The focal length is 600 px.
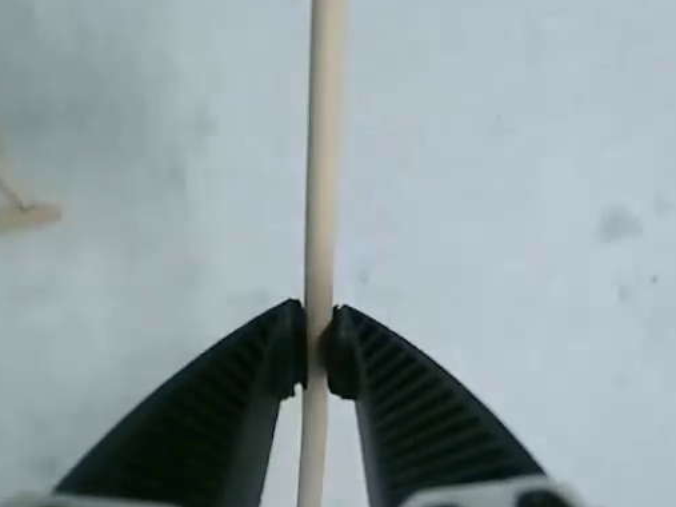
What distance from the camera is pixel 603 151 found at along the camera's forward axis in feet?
0.723

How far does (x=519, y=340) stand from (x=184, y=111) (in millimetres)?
153

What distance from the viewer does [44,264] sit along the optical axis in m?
0.215

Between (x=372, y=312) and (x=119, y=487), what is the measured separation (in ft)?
0.499

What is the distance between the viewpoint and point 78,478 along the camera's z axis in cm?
8.6

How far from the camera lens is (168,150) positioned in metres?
0.210

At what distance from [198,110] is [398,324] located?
10.8 cm

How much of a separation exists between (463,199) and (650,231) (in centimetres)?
7.5

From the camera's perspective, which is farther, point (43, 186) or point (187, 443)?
point (43, 186)

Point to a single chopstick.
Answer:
[324,123]

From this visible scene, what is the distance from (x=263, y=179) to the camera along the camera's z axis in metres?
0.215

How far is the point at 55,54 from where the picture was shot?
19.9 cm

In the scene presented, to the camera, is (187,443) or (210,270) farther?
(210,270)

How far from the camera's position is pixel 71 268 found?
0.710 ft

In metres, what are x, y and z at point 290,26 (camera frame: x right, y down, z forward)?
(-0.016, -0.077, 0.202)

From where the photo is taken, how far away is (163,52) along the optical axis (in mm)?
202

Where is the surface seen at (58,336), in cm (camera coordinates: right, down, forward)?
(-10.2, 3.0, 22.2)
